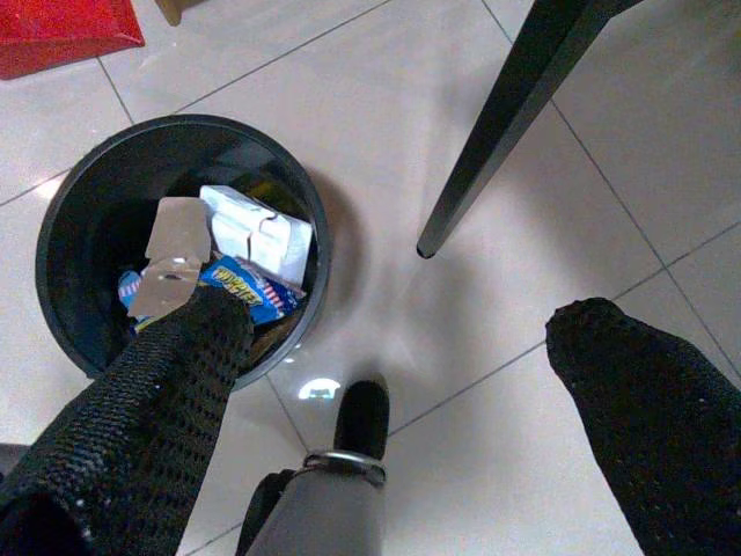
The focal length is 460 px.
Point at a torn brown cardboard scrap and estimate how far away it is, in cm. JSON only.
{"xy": [178, 248], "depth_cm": 49.7}
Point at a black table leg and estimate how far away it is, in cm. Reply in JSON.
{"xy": [559, 29], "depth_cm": 17.6}
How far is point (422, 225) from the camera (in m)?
0.663
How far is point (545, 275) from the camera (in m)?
0.657
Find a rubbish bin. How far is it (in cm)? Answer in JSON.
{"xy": [98, 219], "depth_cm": 47.0}
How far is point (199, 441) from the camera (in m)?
0.075
